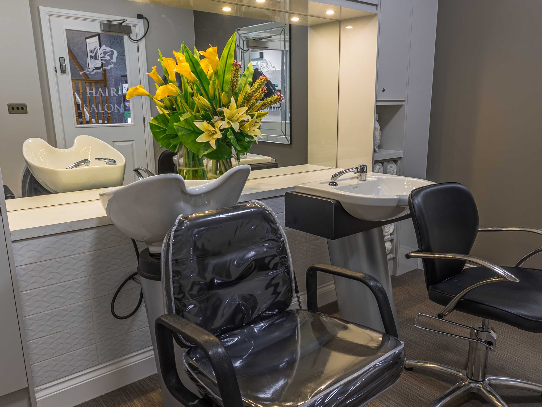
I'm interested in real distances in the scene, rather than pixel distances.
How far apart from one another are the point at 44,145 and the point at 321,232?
131 cm

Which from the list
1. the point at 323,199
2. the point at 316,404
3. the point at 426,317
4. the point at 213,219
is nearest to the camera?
the point at 316,404

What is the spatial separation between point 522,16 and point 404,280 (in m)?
1.85

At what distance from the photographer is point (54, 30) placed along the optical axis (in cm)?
201

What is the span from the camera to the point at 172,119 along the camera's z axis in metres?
2.02

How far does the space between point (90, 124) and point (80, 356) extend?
3.39 ft

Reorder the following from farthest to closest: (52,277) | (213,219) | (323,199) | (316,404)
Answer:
(323,199) > (52,277) > (213,219) > (316,404)

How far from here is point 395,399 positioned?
1.98 metres

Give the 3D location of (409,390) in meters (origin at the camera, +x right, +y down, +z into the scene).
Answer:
(0.63, 0.85, 2.04)

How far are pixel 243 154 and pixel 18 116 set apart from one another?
1.21 m

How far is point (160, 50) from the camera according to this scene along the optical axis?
229 cm

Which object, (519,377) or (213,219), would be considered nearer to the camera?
(213,219)

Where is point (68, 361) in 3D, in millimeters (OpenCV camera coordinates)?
(-857, 671, 1935)

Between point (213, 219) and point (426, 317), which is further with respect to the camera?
point (426, 317)

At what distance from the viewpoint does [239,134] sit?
80.9 inches

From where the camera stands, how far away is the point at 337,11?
2729mm

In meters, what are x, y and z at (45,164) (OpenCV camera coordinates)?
(-1.00, -0.17, 2.05)

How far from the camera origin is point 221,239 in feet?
4.64

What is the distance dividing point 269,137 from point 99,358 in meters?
1.59

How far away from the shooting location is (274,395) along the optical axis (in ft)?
3.72

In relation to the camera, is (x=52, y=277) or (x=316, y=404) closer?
(x=316, y=404)

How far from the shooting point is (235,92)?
2.00 metres

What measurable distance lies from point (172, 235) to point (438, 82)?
8.48ft
